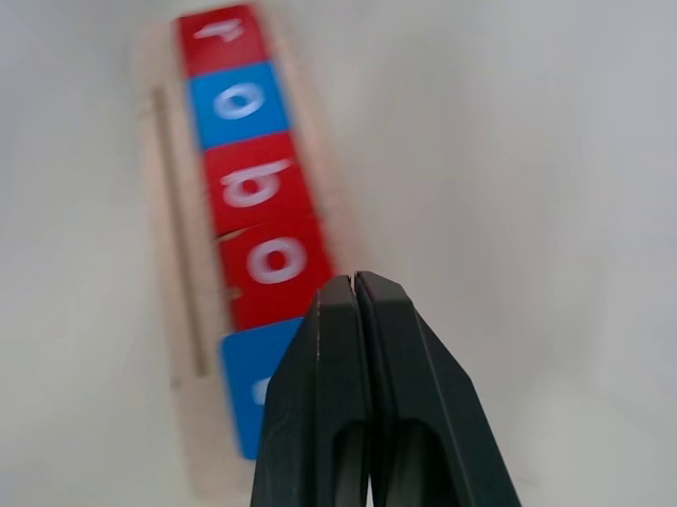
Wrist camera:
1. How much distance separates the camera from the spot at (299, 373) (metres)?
Maybe 0.065 metres.
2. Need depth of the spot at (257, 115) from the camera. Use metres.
It's about 0.135 metres away.
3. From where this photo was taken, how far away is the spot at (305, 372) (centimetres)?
It's 6.5 centimetres away.
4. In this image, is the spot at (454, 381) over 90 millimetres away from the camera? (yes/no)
no
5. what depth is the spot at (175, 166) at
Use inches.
5.3 inches.
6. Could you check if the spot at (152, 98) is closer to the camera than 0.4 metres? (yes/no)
yes
